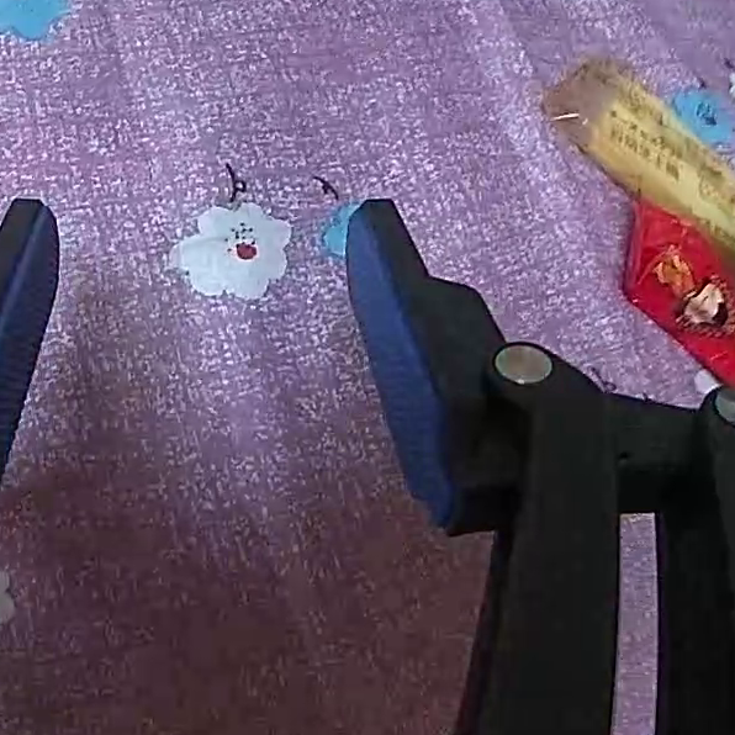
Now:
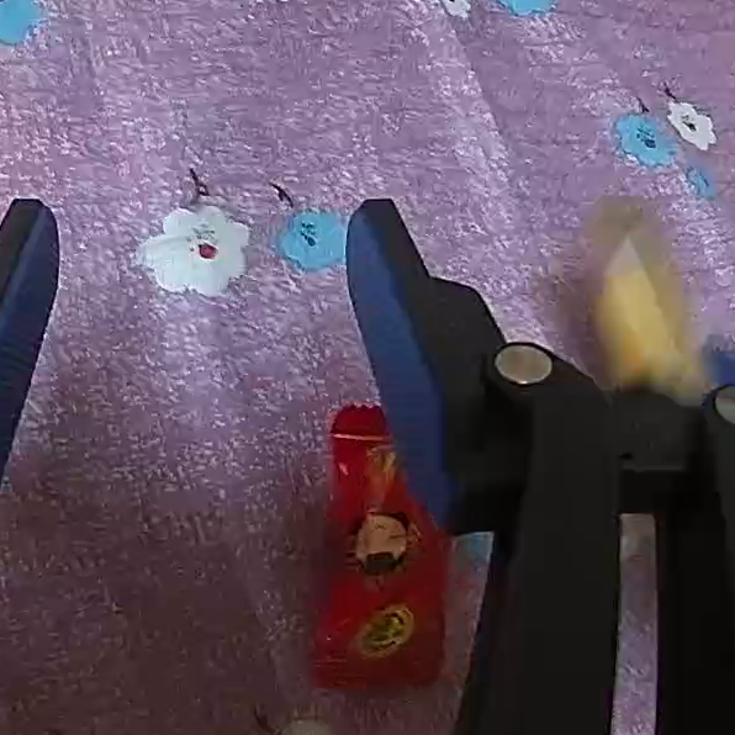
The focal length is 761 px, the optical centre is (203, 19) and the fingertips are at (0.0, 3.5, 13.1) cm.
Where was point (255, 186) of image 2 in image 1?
[297, 180]
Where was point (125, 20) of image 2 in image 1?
[154, 9]
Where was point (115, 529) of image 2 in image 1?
[149, 552]
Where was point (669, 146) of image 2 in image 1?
[730, 122]
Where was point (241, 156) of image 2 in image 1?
[280, 147]
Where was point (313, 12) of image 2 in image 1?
out of view
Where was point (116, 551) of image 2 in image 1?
[150, 576]
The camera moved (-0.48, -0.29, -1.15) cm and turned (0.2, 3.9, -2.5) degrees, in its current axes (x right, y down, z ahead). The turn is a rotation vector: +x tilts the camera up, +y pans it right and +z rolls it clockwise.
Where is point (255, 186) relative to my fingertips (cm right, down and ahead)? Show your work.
Same point in image 1: (297, 180)
Lens distortion: small
Without the rotation = (297, 180) rotated by (-0.2, -3.9, 2.5) degrees = (238, 185)
Disparity in x = 238 - 255 = -17 px
Pixels from centre = 238 - 203 = 35 px
Depth = (focal length * move right - pixels from centre * move ahead) / disparity = (761 * (-0.48) - 35 * (-1.15)) / (-17) = (-365.28 - (-40.25)) / (-17) = -325.03 / (-17) = 19.1 cm
Right of the camera = (x - centre x) * depth / focal length = (255 - 203) * 19.1 / 761 = 1.3 cm
Down from the camera = (y - centre y) * depth / focal length = (186 - 19) * 19.1 / 761 = 4.2 cm
Offset = (right, down, depth) - fingertips = (1.3, 4.2, 19.1) - (0.0, 3.5, 13.1) = (1.3, 0.7, 6.0) cm
Between the fingers? no
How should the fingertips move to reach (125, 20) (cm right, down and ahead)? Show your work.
Same point in image 1: (154, 9)
Lens distortion: small
Without the rotation = (154, 9) rotated by (-0.2, -3.9, 2.5) degrees = (102, 8)
Disparity in x = 102 - 125 = -23 px
Pixels from centre = 102 - 203 = -101 px
Depth = (focal length * move right - pixels from centre * move ahead) / disparity = (761 * (-0.48) - (-101) * (-1.15)) / (-23) = (-365.28 - 116.15) / (-23) = -481.43 / (-23) = 20.9 cm
Right of the camera = (x - centre x) * depth / focal length = (125 - 203) * 20.9 / 761 = -2.1 cm
Down from the camera = (y - centre y) * depth / focal length = (20 - 19) * 20.9 / 761 = 0.0 cm
Offset = (right, down, depth) - fingertips = (-2.1, 0.0, 20.9) - (0.0, 3.5, 13.1) = (-2.1, -3.5, 7.8) cm
Between the fingers? no
